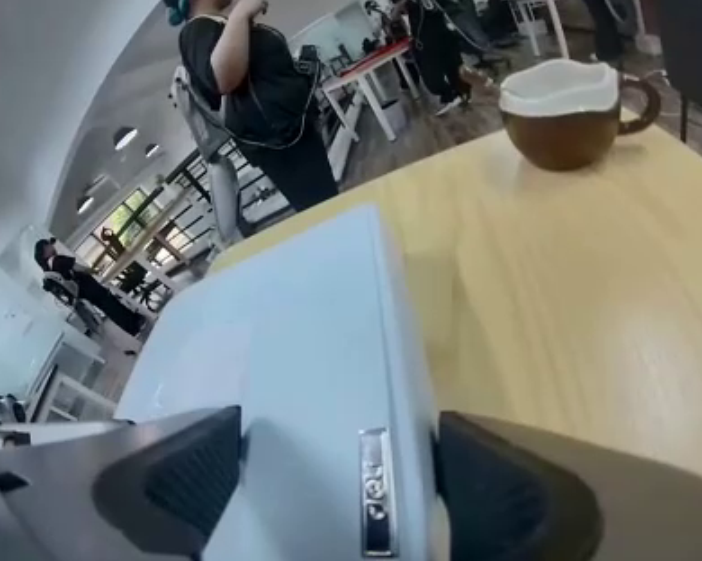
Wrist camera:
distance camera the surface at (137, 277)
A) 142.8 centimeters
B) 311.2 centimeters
B) 311.2 centimeters
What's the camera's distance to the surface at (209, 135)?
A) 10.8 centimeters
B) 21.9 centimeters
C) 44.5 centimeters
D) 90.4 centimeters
D) 90.4 centimeters
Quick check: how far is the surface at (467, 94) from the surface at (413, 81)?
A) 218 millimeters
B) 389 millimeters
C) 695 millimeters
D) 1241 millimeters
D) 1241 millimeters
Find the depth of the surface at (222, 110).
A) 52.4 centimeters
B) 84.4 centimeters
B) 84.4 centimeters
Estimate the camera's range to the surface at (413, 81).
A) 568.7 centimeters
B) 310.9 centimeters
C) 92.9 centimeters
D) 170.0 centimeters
B) 310.9 centimeters
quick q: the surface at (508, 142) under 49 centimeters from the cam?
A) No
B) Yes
B) Yes
